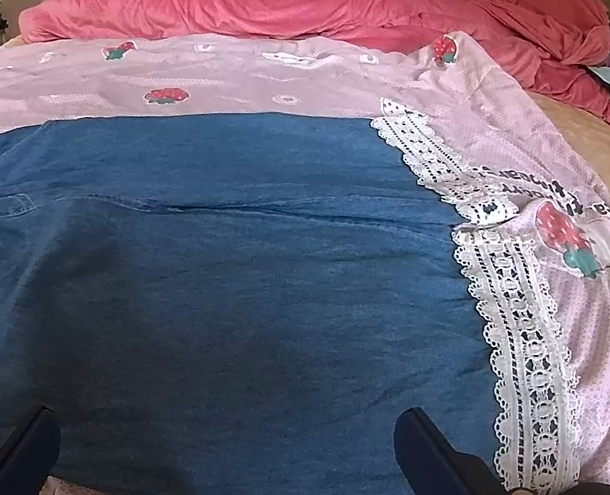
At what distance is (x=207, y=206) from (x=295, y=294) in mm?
99

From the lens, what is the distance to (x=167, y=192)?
287 millimetres

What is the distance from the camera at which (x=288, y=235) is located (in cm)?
27.1

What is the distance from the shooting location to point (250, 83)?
537 mm

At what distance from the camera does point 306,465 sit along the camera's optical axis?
16.7 centimetres

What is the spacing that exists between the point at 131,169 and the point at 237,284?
0.167 meters

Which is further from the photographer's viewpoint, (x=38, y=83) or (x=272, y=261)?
(x=38, y=83)

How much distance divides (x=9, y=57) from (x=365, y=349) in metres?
0.867

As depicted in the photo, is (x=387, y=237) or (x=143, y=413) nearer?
(x=143, y=413)

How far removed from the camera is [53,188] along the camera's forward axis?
0.925 ft

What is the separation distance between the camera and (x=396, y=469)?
0.173 m

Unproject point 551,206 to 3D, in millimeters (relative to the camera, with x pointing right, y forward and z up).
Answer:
(255, 369, 48)

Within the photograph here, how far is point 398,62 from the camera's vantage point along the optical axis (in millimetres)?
678

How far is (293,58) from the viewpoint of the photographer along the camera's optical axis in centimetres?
66.3

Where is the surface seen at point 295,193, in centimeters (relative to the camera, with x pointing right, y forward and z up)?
(-0.7, 30.5, 4.0)

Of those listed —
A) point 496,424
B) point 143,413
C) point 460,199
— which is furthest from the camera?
point 460,199

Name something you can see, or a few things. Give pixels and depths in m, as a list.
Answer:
- pink strawberry-print quilt (231, 69): 0.582 m
- rumpled pink duvet (297, 3): 0.800 m

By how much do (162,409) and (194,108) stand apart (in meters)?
0.375
